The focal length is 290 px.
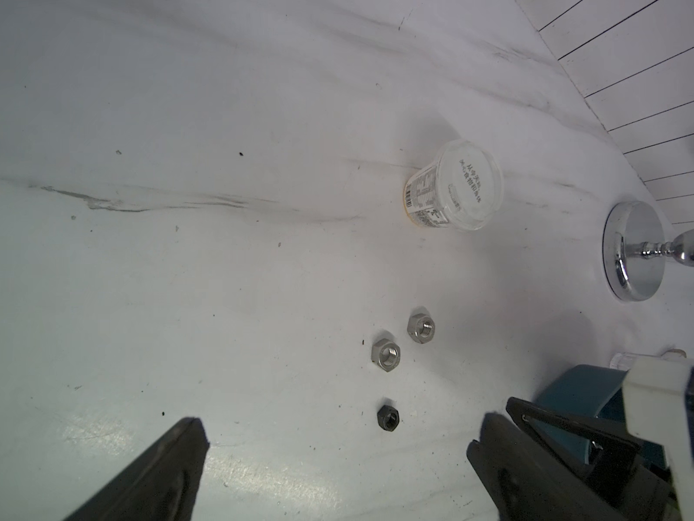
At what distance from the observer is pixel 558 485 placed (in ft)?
0.214

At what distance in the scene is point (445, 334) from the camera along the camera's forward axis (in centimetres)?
31.0

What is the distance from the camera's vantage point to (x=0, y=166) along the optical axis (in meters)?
0.157

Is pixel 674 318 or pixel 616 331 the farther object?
pixel 674 318

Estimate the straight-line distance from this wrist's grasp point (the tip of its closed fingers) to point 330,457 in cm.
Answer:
18.6

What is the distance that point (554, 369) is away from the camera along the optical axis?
39.6cm

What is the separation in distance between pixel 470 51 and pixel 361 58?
0.491ft

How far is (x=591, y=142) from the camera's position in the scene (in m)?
0.455

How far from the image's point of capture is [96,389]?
17.5 cm

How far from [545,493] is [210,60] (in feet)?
0.902

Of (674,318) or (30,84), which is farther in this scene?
(674,318)

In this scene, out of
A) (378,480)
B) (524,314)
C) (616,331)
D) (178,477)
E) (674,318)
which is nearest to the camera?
(178,477)

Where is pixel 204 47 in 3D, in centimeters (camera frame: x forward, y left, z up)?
(20.8, 10.4, 14.5)

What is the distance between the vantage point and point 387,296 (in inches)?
10.94

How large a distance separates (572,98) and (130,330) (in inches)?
23.11

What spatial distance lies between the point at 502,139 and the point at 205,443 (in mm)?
402

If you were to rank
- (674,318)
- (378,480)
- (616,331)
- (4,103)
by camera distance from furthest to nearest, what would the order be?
(674,318)
(616,331)
(378,480)
(4,103)

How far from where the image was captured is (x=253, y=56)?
224 mm

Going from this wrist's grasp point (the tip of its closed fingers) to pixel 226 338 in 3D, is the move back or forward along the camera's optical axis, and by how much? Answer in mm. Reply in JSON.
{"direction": "forward", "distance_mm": 116}

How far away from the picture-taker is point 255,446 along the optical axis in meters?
0.219

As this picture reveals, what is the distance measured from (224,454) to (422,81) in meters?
0.359

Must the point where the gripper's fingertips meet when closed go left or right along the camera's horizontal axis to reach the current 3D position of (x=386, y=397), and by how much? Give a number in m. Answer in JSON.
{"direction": "right", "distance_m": 0.041}

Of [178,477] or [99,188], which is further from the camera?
[99,188]

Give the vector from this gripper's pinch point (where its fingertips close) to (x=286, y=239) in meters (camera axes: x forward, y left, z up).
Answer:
(0.139, 0.044, 0.067)

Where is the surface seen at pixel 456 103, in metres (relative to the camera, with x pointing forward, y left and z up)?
(0.326, -0.119, 0.160)

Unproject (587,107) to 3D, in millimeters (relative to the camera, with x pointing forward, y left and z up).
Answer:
(454, -357, 214)

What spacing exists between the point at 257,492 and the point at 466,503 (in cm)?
23.4
